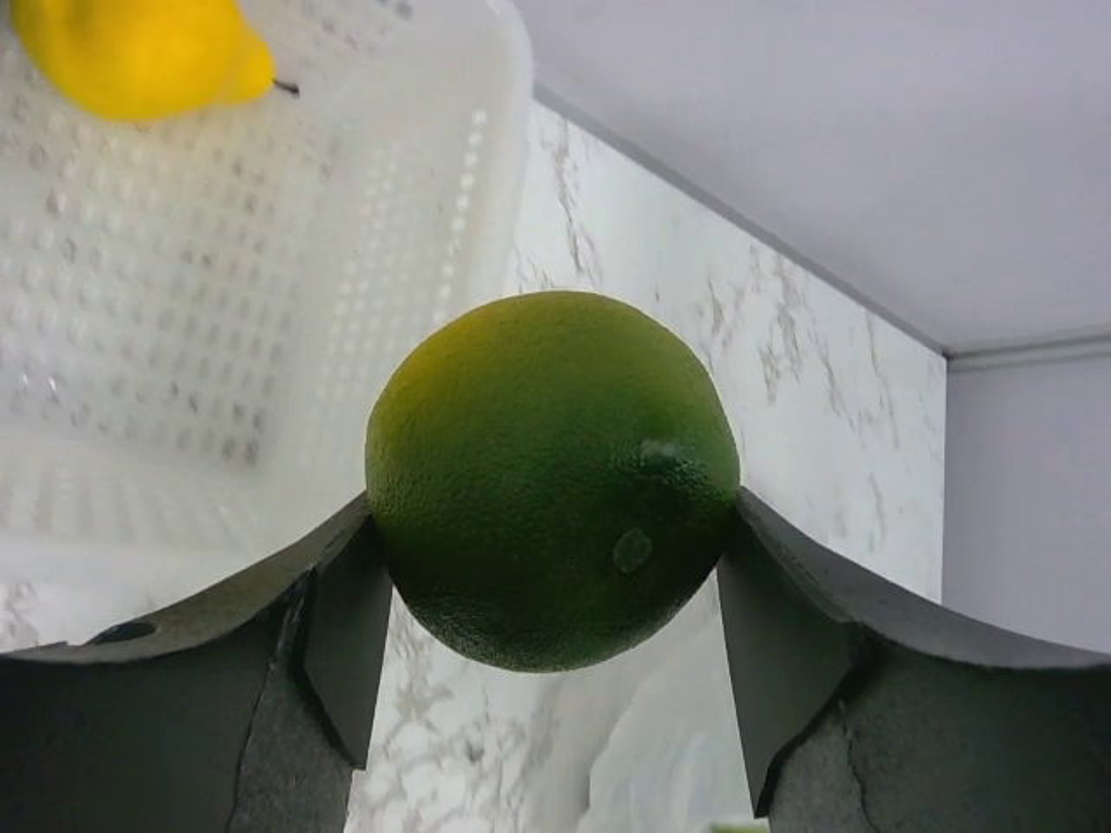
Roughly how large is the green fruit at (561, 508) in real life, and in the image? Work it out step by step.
Actual size ≈ 6.2 cm
Edge pixels: (503, 301), (604, 658)
Size in pixels = √((604 - 503)² + (658 - 301)²) = 371 px
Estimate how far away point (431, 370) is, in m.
0.110
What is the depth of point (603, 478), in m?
0.102
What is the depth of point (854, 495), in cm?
66.7
